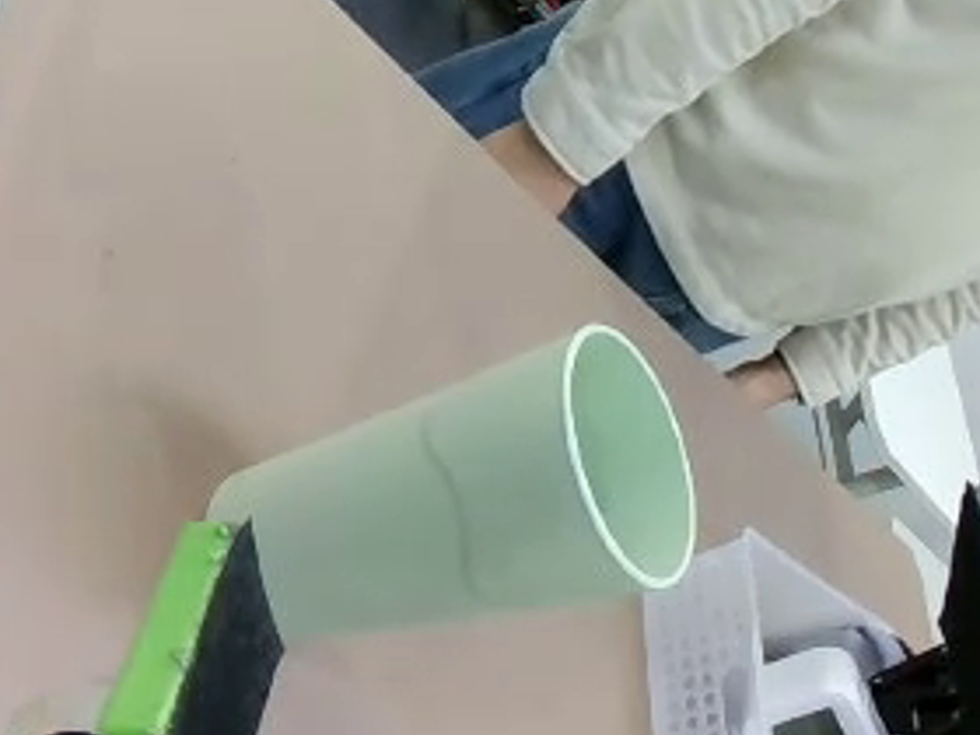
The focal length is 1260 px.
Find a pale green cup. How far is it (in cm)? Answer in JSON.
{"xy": [523, 488], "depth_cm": 37.2}
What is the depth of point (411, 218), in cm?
65.5
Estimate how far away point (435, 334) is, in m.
0.636
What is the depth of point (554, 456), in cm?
36.8
